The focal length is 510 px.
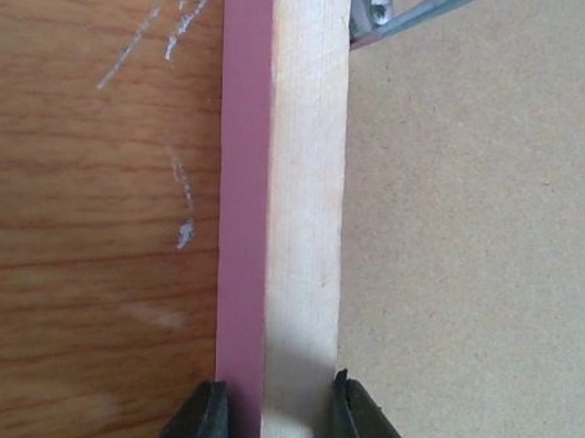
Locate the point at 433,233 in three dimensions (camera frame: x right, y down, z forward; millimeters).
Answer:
(33, 3, 120)

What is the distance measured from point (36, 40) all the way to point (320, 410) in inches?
3.03

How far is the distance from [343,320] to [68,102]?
0.225 ft

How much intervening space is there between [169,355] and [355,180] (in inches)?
2.05

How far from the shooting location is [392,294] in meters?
0.115

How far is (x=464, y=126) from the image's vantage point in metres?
0.123

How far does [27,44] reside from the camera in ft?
0.257

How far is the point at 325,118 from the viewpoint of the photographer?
3.30 inches

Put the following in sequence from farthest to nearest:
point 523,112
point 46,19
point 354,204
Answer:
point 523,112
point 354,204
point 46,19

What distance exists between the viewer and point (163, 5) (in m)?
0.089

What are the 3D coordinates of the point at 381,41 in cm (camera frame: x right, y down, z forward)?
(1.9, -3.8, 11.0)

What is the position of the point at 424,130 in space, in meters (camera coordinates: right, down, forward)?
(0.030, -0.020, 0.117)

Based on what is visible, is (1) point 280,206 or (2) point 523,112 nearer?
(1) point 280,206

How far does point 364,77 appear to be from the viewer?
108 millimetres

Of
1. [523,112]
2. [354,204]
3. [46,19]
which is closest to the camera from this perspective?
[46,19]

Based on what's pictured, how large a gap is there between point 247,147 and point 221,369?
0.041 metres

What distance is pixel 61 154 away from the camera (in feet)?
0.268

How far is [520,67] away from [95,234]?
112 mm

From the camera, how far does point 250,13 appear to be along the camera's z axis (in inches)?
3.38

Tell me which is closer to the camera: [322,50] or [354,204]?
[322,50]

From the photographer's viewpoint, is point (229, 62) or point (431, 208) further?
point (431, 208)

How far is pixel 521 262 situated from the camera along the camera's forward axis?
0.137 metres

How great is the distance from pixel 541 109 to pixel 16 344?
13.5cm
